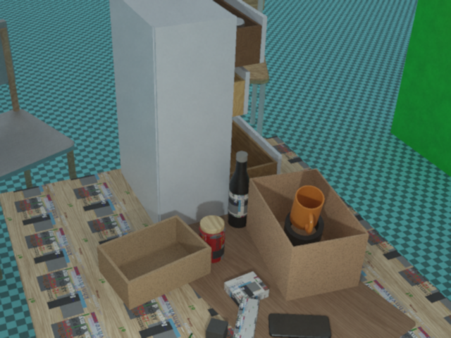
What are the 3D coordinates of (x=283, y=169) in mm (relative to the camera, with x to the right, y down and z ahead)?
(192, 1, 2016)

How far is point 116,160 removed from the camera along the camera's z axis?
3.141 meters

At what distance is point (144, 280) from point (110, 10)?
741 millimetres

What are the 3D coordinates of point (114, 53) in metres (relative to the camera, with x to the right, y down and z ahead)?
(-0.314, -0.328, 1.732)

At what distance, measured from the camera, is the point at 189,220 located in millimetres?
1745

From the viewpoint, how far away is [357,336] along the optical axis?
142.2cm

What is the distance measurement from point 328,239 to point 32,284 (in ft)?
2.597

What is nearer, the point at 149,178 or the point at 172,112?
the point at 172,112

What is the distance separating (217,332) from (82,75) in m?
2.939

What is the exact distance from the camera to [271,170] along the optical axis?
183.0 cm

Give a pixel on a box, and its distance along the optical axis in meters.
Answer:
(246, 288), 1.506 meters

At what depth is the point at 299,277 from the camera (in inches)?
58.22

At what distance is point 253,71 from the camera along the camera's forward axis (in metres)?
3.012

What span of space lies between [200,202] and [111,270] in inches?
13.81

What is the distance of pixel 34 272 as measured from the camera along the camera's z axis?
1566mm

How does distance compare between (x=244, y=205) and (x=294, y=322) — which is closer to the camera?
(x=294, y=322)

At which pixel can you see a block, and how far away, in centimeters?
(217, 329), 137.4 centimeters

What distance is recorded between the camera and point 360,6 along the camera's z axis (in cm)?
538.9

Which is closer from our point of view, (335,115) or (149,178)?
(149,178)
